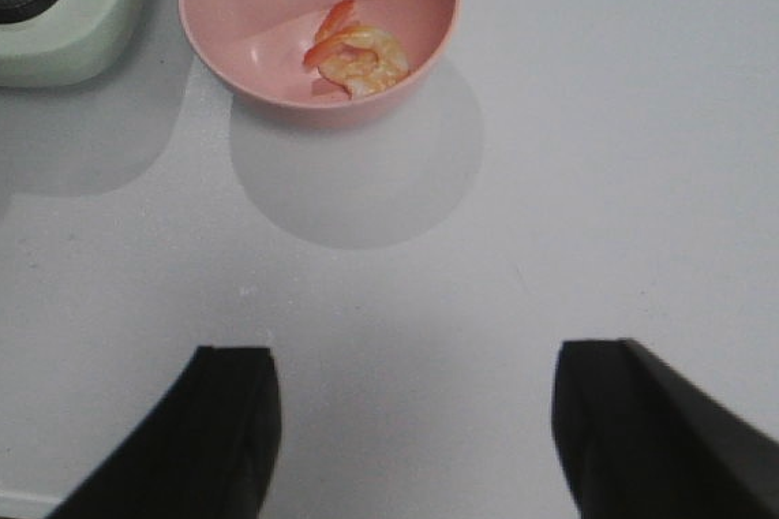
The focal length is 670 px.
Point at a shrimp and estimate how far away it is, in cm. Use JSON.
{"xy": [360, 58], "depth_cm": 35.4}
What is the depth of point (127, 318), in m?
0.318
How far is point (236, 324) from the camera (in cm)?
31.9
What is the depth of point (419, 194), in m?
0.349
